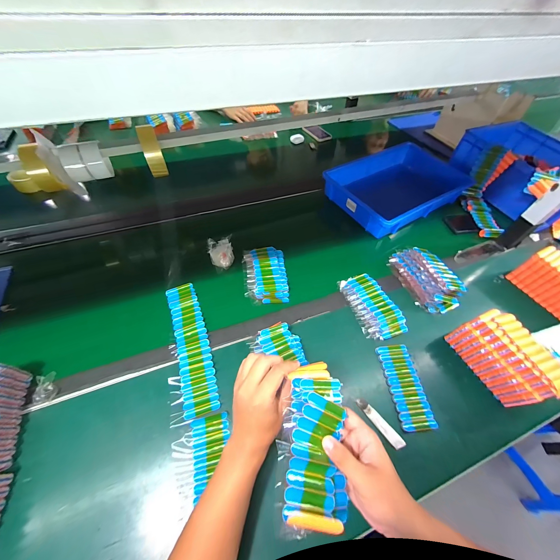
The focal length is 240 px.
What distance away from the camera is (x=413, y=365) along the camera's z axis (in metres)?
0.498

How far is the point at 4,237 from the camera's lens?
0.642m

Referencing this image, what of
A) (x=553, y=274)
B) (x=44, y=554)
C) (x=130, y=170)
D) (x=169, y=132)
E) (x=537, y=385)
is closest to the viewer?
(x=44, y=554)

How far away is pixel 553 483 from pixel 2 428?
1.936m

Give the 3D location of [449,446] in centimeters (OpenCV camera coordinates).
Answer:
(30.0, 29.4, 42.4)

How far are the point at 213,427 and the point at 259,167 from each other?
5.381ft

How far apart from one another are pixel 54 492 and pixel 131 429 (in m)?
0.119

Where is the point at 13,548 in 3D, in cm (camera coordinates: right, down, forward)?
(-37.2, 37.4, 33.4)

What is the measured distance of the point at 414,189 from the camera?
37.32 inches

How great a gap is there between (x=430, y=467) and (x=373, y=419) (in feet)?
0.363

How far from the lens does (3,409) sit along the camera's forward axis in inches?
15.23

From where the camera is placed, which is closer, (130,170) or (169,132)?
(169,132)

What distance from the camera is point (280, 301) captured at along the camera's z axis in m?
0.575

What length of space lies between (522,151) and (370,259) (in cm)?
77.6

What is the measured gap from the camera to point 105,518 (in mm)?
356

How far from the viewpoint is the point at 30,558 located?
0.326 m

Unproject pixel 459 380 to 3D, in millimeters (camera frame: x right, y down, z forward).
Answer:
(375, 211, 503)

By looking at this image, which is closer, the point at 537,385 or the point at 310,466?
the point at 310,466

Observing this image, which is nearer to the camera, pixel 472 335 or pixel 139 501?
pixel 139 501

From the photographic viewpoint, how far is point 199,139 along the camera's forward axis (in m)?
1.113

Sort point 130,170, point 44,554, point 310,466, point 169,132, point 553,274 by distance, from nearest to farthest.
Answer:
point 310,466 → point 44,554 → point 553,274 → point 169,132 → point 130,170

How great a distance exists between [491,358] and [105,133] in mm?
1674

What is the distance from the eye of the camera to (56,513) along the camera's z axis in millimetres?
355
